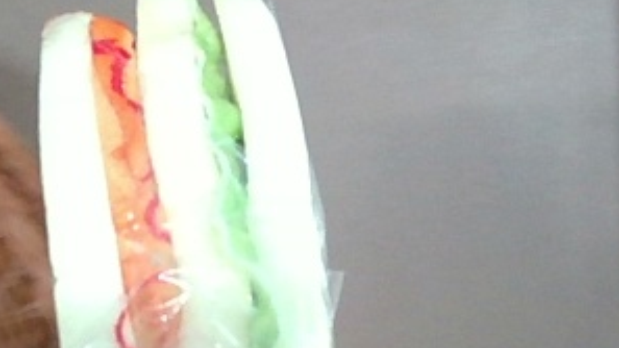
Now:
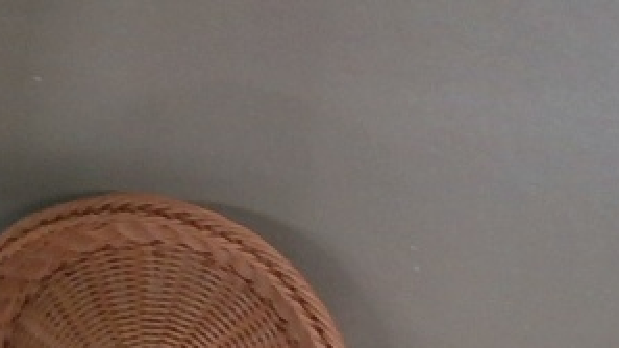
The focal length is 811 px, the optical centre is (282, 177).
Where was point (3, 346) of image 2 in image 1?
out of view
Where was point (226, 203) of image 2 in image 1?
out of view
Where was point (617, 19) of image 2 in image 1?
out of view
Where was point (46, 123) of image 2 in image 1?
out of view
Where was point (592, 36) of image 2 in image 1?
out of view
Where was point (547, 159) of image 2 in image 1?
out of view
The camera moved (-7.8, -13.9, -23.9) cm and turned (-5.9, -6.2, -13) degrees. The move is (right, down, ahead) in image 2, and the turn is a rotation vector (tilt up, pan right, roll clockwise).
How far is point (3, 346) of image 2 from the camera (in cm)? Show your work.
Same point in image 1: out of view, so can't triangulate
Depth by eye ≈ 56.7 cm
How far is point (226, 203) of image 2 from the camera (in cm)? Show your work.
Same point in image 1: out of view, so can't triangulate
Depth by eye ≈ 55.7 cm
